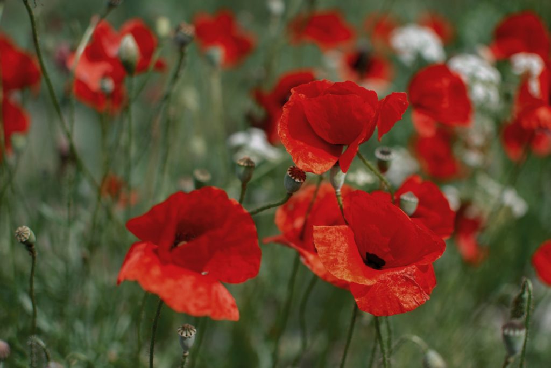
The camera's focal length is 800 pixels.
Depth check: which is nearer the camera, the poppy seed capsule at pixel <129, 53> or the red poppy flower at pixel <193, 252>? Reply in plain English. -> The red poppy flower is closer.
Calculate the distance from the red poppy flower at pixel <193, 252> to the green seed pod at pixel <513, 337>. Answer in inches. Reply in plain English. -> It comes to 6.3 in.
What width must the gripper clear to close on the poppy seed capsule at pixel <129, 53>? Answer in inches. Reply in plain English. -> Around 0.4 in, I'd say.
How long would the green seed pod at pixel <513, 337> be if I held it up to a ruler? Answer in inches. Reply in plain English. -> That's around 0.7 in.
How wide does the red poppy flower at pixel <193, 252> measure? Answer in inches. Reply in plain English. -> I'd estimate 2.3 in.
